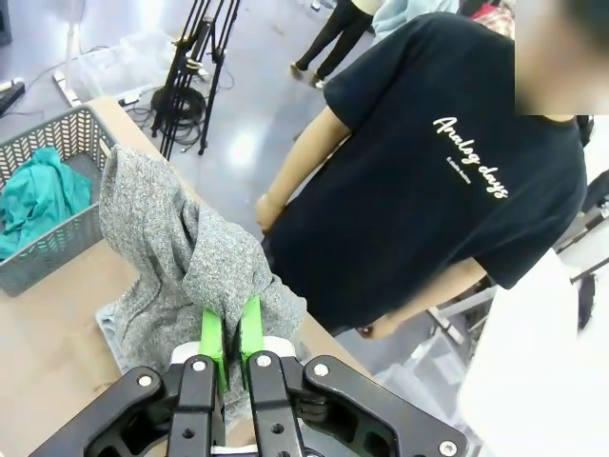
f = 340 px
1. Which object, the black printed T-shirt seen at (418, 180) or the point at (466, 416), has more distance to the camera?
the point at (466, 416)
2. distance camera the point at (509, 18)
1346 mm
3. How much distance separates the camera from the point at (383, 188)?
506 mm
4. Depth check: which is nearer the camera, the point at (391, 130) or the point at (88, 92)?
the point at (391, 130)
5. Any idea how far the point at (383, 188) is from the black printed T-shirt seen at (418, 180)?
59 mm
